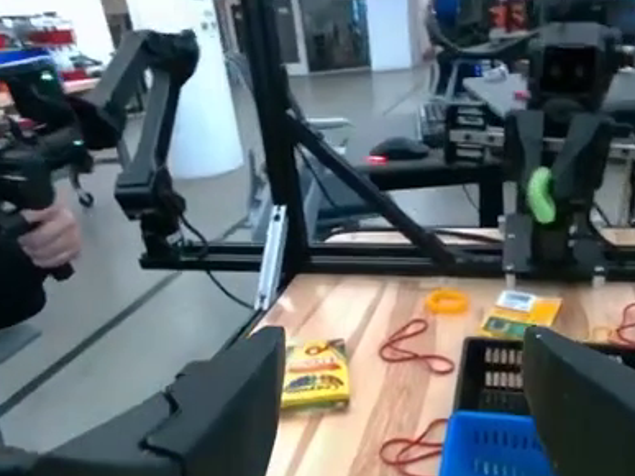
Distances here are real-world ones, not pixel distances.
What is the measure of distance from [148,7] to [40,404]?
8.957 feet

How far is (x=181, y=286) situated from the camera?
2829 mm

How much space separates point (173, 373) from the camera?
6.817ft

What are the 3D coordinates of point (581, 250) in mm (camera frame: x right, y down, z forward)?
(349, 16, 679)

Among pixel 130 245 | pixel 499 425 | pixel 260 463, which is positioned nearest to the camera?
pixel 260 463

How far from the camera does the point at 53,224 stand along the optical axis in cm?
62.7

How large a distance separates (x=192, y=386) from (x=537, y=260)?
68.0 centimetres

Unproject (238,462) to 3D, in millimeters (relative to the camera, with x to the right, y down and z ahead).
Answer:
(-12, 33, 78)

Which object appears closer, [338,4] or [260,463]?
[260,463]

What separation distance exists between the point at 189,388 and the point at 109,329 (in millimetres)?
2617

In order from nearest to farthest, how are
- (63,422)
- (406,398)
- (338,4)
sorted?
1. (406,398)
2. (63,422)
3. (338,4)

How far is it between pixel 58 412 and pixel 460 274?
177.4cm

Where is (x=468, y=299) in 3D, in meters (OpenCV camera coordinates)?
(0.192, 0.078, 0.662)

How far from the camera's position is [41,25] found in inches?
186.83

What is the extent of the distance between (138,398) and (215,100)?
254.8cm

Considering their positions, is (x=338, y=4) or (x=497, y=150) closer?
(x=497, y=150)

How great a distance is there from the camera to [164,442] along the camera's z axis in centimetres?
6.2

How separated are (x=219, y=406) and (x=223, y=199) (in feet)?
12.490

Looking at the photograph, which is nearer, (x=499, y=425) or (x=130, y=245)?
(x=499, y=425)

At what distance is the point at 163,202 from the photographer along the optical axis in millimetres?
836

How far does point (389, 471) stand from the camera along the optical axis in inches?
16.74

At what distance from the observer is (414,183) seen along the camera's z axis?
1059mm

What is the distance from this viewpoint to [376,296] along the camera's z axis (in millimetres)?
706
